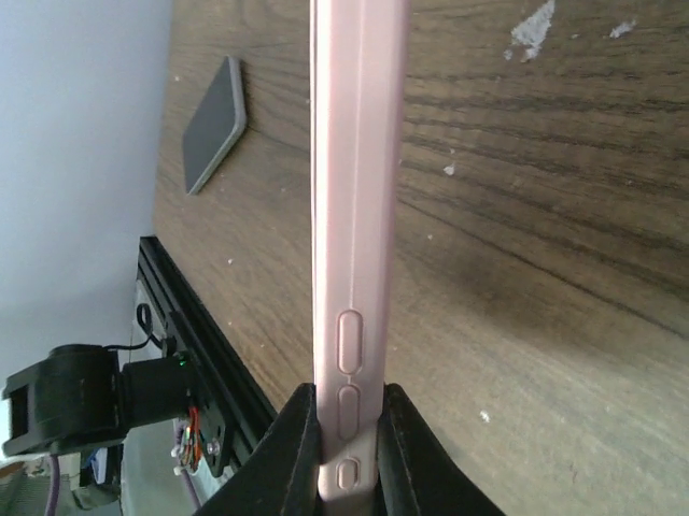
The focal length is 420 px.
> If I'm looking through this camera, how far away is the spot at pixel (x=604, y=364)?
13.2 cm
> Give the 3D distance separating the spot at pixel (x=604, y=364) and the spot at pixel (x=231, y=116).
30.3 cm
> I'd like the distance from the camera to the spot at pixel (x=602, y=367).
13.2 cm
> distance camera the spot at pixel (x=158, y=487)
58.3 cm
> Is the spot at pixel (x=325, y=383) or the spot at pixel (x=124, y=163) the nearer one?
The spot at pixel (x=325, y=383)
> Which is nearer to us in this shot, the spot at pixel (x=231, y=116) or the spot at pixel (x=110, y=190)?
The spot at pixel (x=231, y=116)
